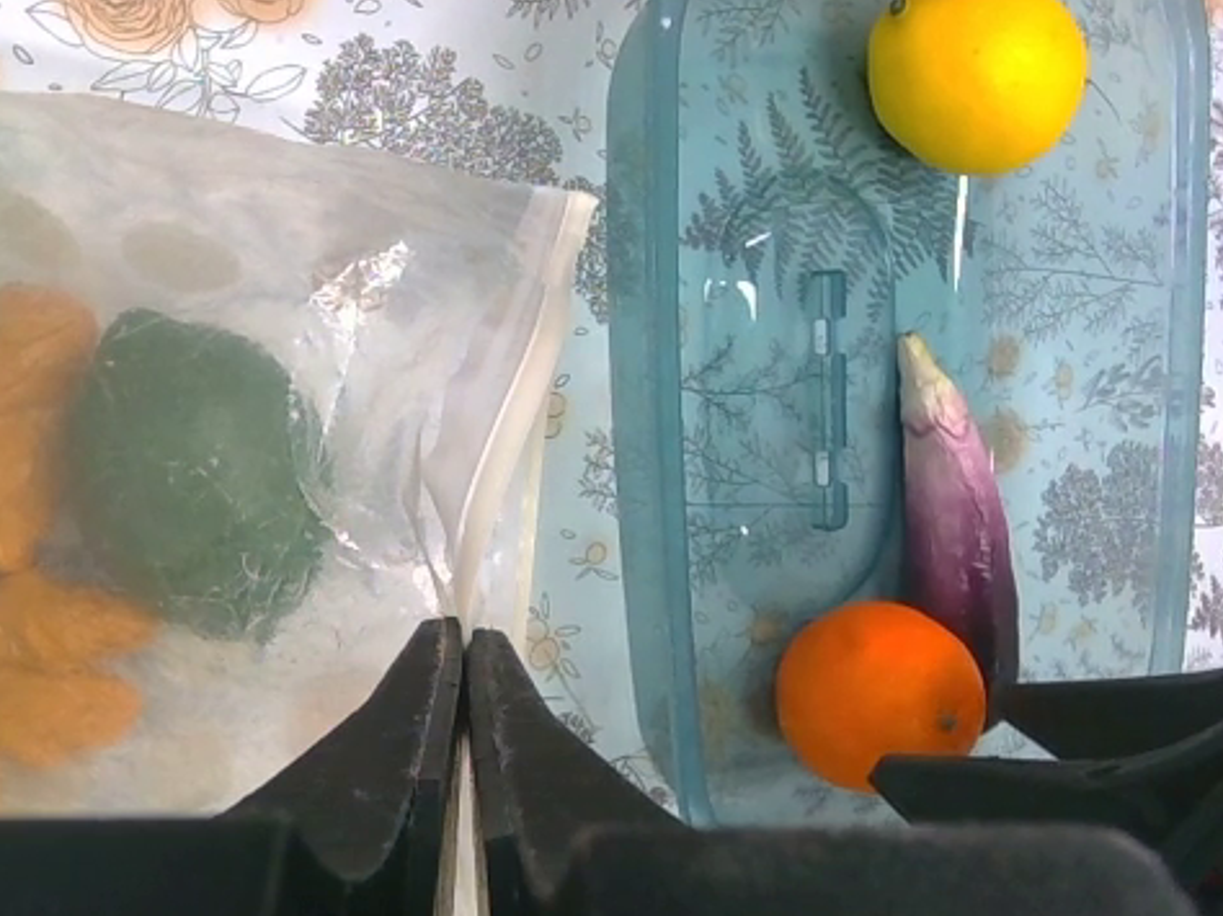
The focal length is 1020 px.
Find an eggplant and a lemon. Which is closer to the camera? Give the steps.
Eggplant: at (961, 568), depth ≈ 41.0 cm
Lemon: at (976, 55), depth ≈ 35.0 cm
Comparison: 35.0 < 41.0
Closer to the camera: lemon
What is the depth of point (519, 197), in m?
0.347
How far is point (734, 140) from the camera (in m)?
0.382
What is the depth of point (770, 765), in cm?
43.0
